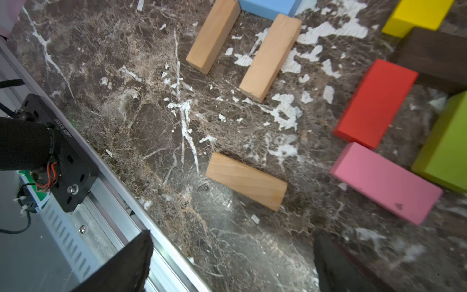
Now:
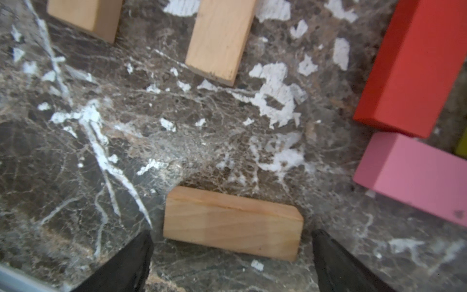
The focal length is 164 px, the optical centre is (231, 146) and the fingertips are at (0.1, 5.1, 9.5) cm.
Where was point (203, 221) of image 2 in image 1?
[228, 171]
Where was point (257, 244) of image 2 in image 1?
[256, 193]
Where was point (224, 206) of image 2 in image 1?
[242, 165]
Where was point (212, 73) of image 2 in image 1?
[251, 93]
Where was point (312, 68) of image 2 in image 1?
[309, 99]
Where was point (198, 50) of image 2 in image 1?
[247, 81]
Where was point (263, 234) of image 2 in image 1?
[261, 187]
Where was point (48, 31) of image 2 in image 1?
[180, 66]
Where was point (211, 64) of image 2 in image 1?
[251, 89]
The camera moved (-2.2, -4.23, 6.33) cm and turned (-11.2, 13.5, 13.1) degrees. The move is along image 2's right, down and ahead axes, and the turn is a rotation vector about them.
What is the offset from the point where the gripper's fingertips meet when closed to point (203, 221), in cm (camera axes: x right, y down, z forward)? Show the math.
Match in image 1: (228, 171)
Lens distortion: small
Corrected for the turn = (228, 171) rotated by (11.2, -13.5, -13.1) degrees = (191, 144)
Disparity in y = 144 − 221 = -77 px
Pixels from centre = 144 − 146 = -2 px
Depth = (focal length × move down − pixels from centre × move ahead) ÷ disparity = (164 × (-4.23) − (-2) × 6.33) ÷ (-77) = (-693.72 − (-12.66)) ÷ (-77) = -681.06 ÷ (-77) = 8.8 cm
Right of the camera ≈ -1.5 cm
Down from the camera ≈ 3.8 cm
Offset = (right, down, depth) − fingertips = (-1.5, 3.8, 8.8) − (0.1, 5.1, 9.5) = (-1.6, -1.3, -0.7) cm
Would closing now pinch that exact spot? maybe
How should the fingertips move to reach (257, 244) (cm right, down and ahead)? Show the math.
Match in image 1: (256, 193)
Lens distortion: small
Corrected for the turn = (256, 193) rotated by (11.2, -13.5, -13.1) degrees = (223, 157)
Disparity in y = 157 − 244 = -87 px
Pixels from centre = 157 − 146 = 11 px
Depth = (focal length × move down − pixels from centre × move ahead) ÷ disparity = (164 × (-4.23) − 11 × 6.33) ÷ (-87) = (-693.72 − 69.63) ÷ (-87) = -763.35 ÷ (-87) = 8.8 cm
Right of the camera ≈ 1.4 cm
Down from the camera ≈ 4.9 cm
Offset = (right, down, depth) − fingertips = (1.4, 4.9, 8.8) − (0.1, 5.1, 9.5) = (1.3, -0.2, -0.7) cm
Would closing now pinch that exact spot? yes
